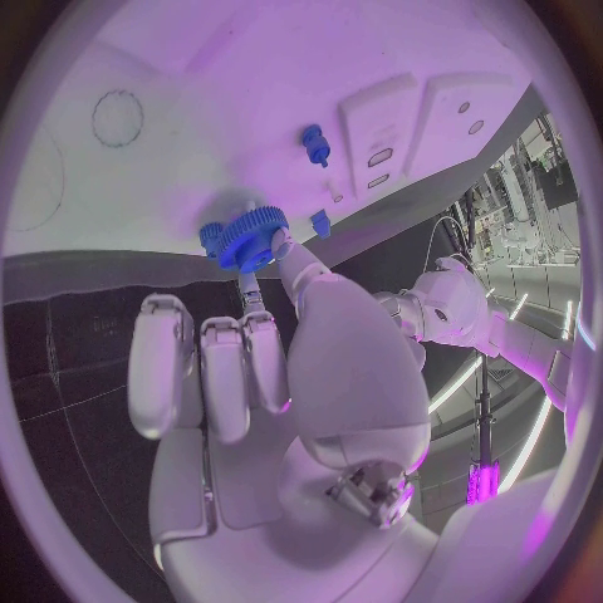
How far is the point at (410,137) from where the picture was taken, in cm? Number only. 10.0
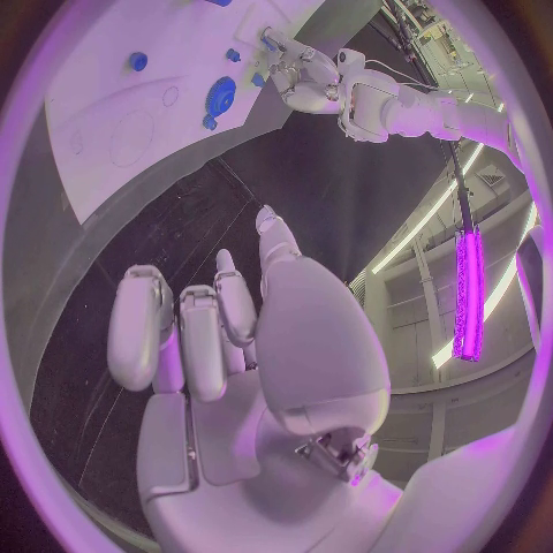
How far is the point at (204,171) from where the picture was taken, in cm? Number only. 80.0
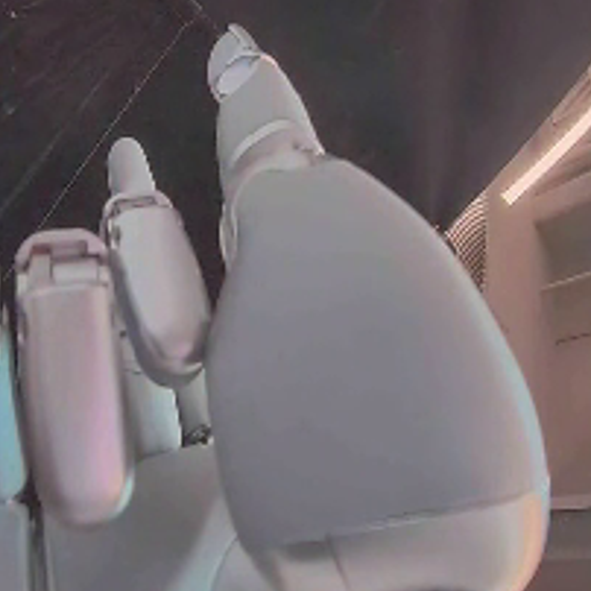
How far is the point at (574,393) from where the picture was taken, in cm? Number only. 218.2
